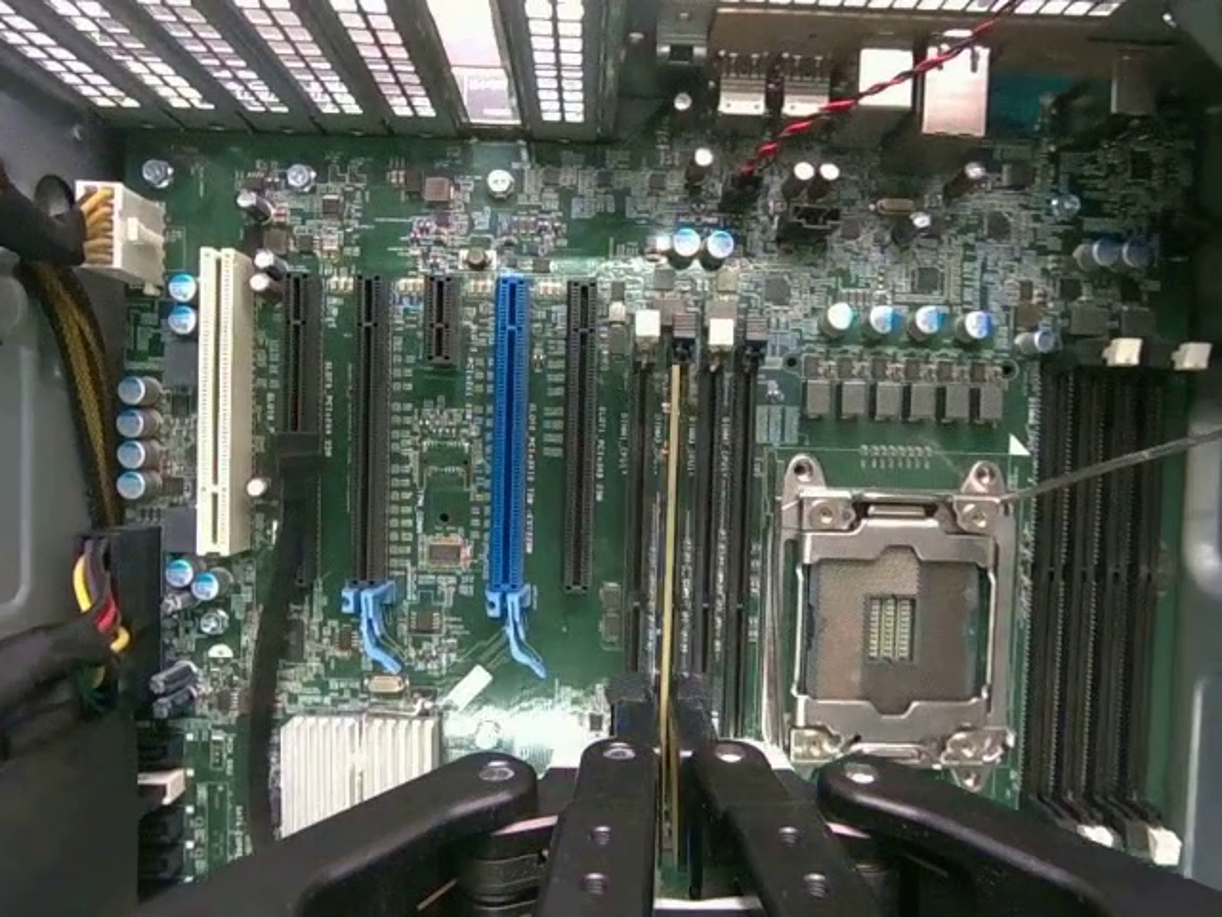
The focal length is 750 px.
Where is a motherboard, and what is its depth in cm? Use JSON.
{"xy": [646, 415], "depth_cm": 22.2}
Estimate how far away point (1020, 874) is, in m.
0.081
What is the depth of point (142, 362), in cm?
22.1
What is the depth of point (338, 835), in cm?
8.5
